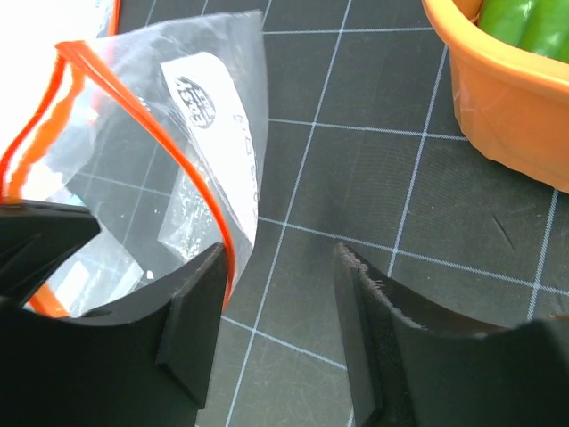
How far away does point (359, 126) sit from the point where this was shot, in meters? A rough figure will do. Approx. 0.34m.
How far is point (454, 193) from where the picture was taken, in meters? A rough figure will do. Approx. 0.29m.
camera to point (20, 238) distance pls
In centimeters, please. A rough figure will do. Approx. 17cm.
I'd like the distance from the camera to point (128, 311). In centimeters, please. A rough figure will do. Approx. 8cm.
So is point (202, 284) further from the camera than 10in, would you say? No.
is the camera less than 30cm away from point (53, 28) No.
